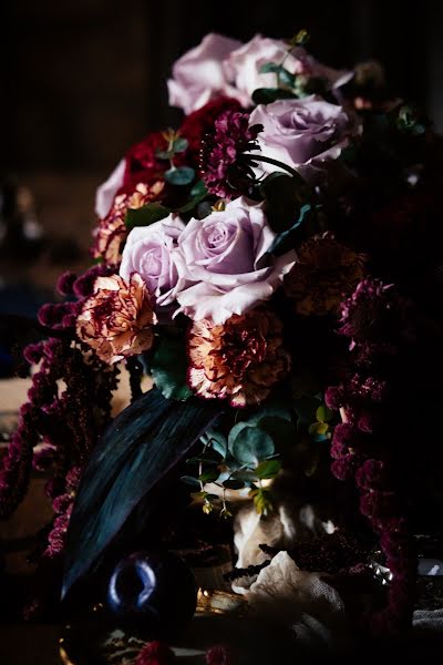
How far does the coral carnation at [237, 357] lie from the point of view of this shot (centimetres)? about 81.3 cm
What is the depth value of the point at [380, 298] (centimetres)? about 75.4 cm
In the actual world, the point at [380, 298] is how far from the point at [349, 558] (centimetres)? about 22.2 cm
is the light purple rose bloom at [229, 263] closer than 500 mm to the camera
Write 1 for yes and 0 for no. 0
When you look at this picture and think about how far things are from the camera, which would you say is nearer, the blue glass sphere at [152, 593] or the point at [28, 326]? the blue glass sphere at [152, 593]
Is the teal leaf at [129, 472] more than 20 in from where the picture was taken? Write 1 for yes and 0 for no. 1
